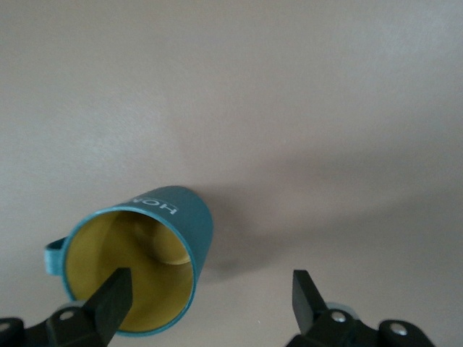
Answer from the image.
How much more must the gripper move forward for its fingers to be level with the cup at <156, 234>? Tell me briefly. Answer: Approx. 3.7 inches.
Determine the left-right offset of the cup at <156, 234> from the fingertips. Tell me briefly. Answer: 2.3 inches left, more or less.
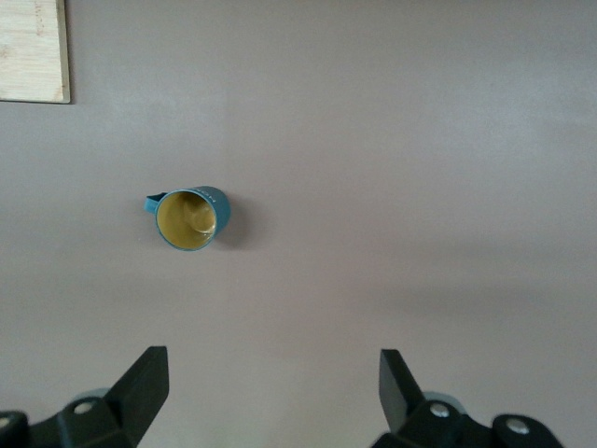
How much more must the gripper move forward for its fingers to be level with the cup at <191, 215>? Tell me briefly. Answer: Approx. 15.9 inches.
Determine the left-right offset of the cup at <191, 215> from the fingertips. Tell me briefly. Answer: 6.1 inches left, more or less.
